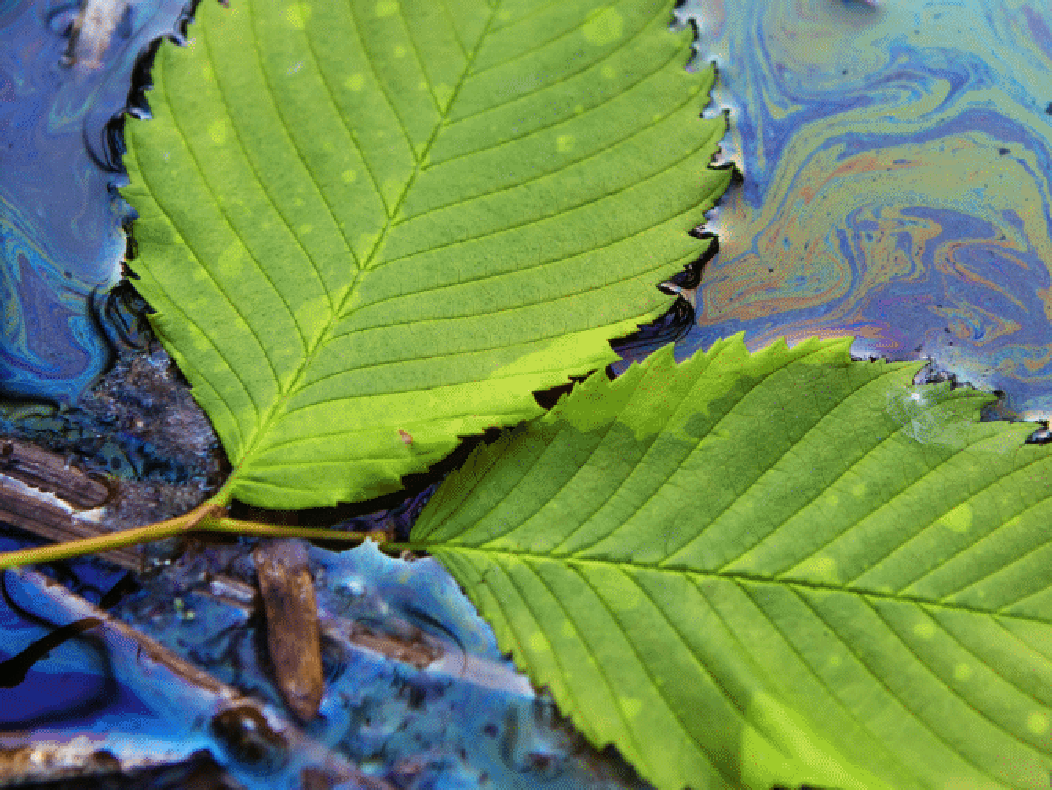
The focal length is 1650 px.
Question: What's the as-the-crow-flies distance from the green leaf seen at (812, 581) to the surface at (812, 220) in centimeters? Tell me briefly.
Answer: roughly 4 cm

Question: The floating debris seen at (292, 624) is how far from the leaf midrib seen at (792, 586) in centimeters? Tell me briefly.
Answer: Looks like 4 cm.

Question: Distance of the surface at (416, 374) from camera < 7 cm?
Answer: Nope

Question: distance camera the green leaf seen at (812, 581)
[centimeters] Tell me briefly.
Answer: Around 13 cm.

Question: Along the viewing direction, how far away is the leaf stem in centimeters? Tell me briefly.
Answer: About 14 cm.

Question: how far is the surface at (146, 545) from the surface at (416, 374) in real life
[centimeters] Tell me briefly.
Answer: Best guess: 3 cm.

